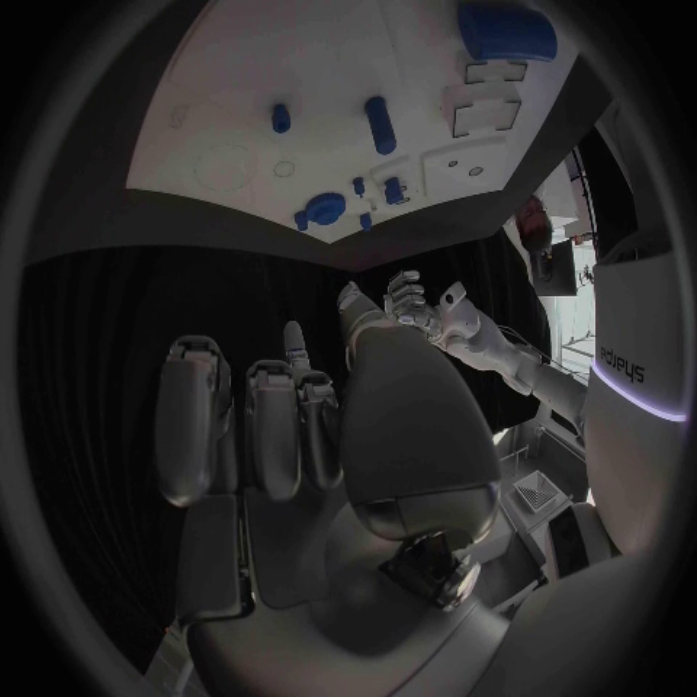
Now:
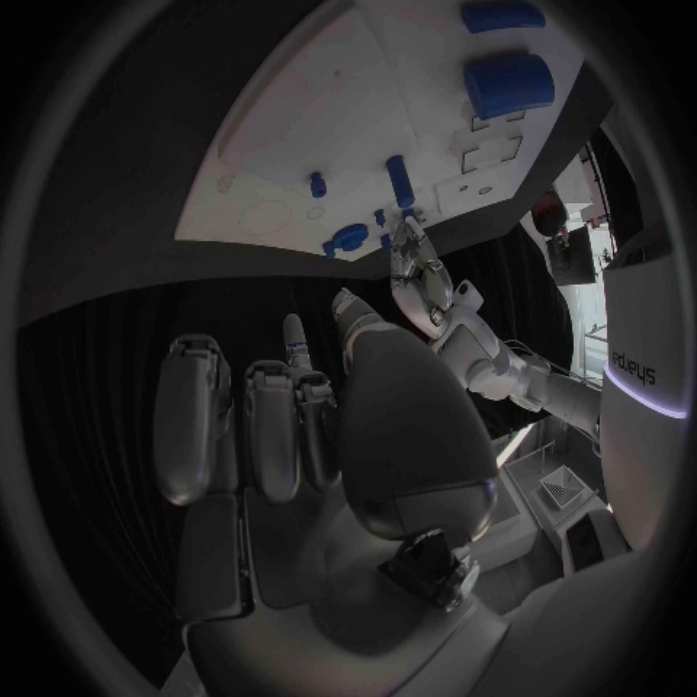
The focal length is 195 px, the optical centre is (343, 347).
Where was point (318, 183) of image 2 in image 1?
[281, 114]
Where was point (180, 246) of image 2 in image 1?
[134, 197]
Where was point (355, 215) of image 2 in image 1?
[330, 180]
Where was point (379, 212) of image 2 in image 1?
[358, 181]
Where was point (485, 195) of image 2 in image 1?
[475, 178]
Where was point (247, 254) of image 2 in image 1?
[209, 217]
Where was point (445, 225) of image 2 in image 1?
[429, 213]
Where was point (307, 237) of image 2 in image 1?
[275, 202]
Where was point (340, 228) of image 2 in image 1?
[314, 196]
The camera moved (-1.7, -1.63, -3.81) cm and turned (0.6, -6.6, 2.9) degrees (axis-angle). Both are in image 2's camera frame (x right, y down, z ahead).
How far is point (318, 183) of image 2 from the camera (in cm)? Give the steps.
In image 1: (281, 114)
Lens distortion: too large to triangulate
Estimated depth ≈ 13.6 cm
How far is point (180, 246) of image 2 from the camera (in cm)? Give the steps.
In image 1: (134, 197)
Lens distortion: too large to triangulate
Estimated depth ≈ 16.5 cm
